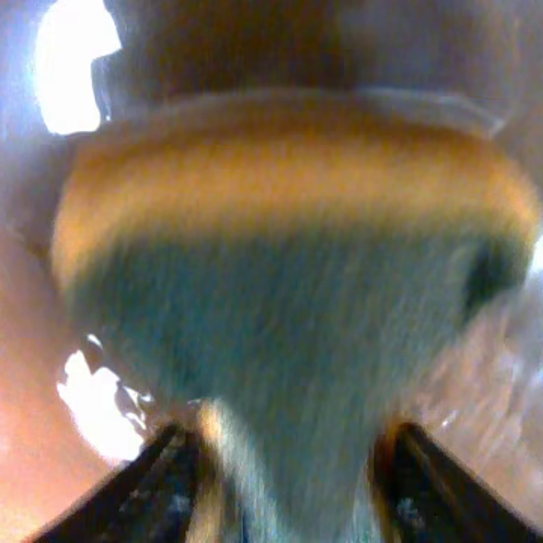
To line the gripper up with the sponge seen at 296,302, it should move 0.001 m right and 0.038 m up.
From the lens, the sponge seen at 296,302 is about 0.068 m away.
